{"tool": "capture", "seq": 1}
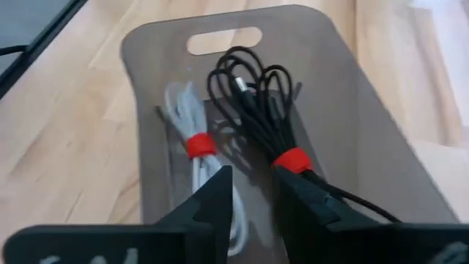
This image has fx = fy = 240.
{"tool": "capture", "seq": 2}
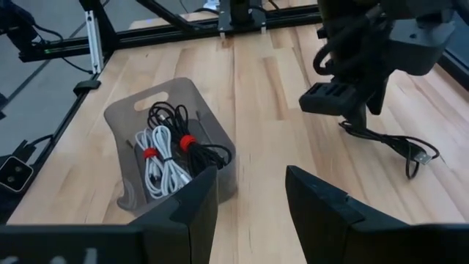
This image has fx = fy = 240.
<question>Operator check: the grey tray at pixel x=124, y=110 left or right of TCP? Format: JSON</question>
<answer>{"answer": "left"}</answer>
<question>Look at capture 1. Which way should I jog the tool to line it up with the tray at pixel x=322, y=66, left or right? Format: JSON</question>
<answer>{"answer": "right"}</answer>
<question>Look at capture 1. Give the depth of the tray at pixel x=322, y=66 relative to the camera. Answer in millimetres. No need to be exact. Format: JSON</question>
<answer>{"answer_mm": 179}</answer>
